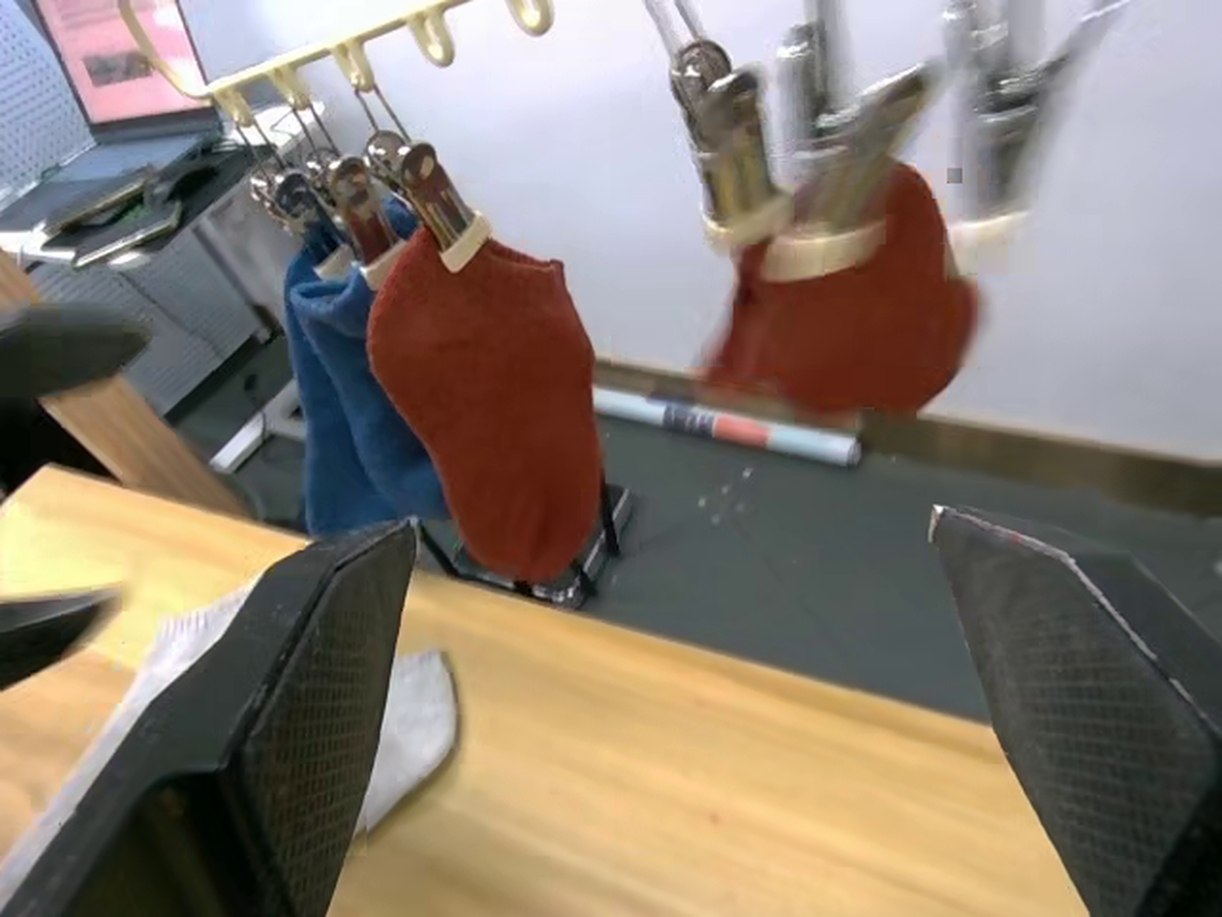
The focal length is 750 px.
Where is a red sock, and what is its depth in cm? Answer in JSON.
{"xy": [482, 354], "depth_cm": 29.1}
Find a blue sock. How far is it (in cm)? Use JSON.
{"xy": [333, 306], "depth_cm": 28.5}
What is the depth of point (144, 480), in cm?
54.3
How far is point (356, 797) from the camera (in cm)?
8.1
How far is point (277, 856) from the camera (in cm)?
6.3
